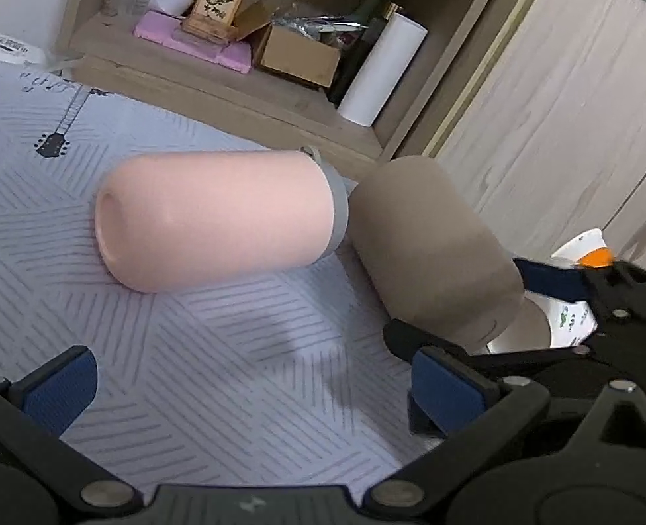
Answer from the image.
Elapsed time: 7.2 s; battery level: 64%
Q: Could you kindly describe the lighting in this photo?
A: Soft indoor light with gentle shadows
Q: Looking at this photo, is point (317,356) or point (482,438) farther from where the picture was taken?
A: Ranking point (317,356) and point (482,438) by depth, the farther comes out as point (317,356).
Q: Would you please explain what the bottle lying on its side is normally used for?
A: It is normally used for holding and carrying drinks.
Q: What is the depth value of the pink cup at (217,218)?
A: Measured from the camera, the pink cup at (217,218) is 205mm away.
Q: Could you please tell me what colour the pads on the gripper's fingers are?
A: Dark blue
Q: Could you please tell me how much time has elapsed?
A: The elapsed time is 7.2 s.
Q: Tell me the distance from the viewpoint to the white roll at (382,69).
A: The depth of the white roll at (382,69) is 694mm.
